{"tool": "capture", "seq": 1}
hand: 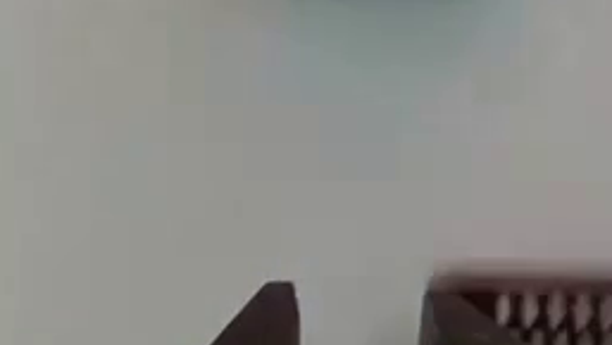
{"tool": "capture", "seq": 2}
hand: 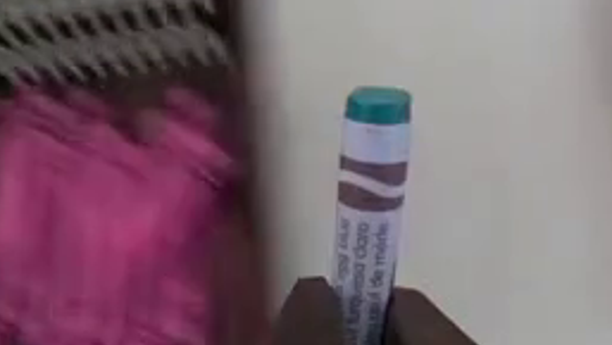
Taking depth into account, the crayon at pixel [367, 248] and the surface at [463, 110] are 16.8 cm apart.
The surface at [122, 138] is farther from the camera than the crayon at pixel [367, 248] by 15.3 cm.
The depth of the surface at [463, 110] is 25.5 cm.
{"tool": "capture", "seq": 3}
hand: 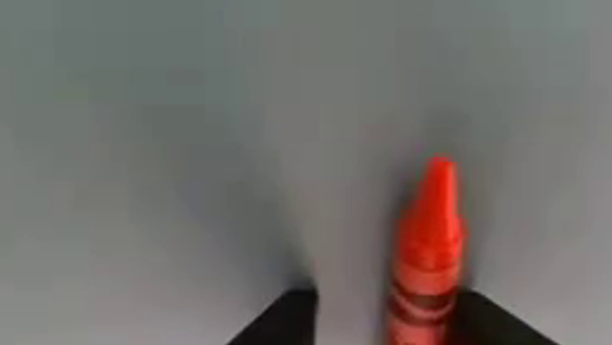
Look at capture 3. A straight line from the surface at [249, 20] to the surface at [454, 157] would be 3.0 cm long.
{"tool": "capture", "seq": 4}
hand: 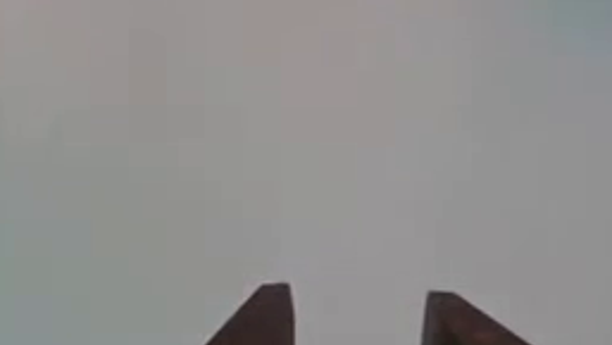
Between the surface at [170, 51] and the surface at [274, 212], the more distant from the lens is the surface at [170, 51].
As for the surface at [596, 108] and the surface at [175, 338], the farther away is the surface at [596, 108].
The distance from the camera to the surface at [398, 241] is 23.9 cm.
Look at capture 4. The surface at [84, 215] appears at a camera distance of 24.1 cm.
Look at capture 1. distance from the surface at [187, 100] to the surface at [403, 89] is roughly 7.9 cm
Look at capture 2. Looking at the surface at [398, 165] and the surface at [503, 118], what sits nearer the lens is the surface at [398, 165].
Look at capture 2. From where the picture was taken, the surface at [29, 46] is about 23.4 cm away.
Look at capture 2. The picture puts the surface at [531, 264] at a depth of 23.8 cm.
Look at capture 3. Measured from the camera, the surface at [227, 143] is 8.3 cm away.
